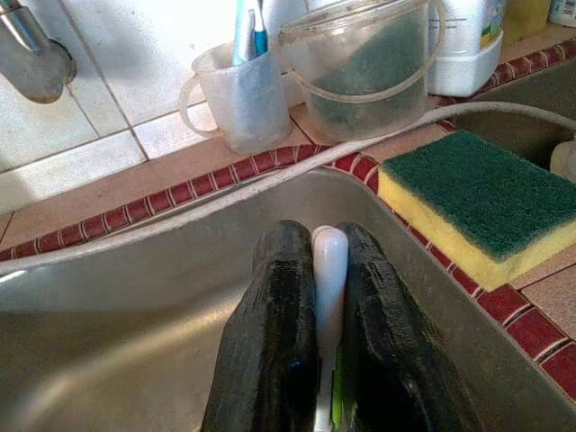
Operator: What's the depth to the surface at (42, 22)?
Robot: 26.8 cm
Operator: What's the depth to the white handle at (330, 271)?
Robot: 7.5 cm
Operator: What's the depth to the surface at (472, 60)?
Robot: 29.4 cm
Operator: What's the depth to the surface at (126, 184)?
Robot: 32.7 cm
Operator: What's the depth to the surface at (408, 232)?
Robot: 22.5 cm
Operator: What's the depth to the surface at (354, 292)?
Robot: 7.1 cm
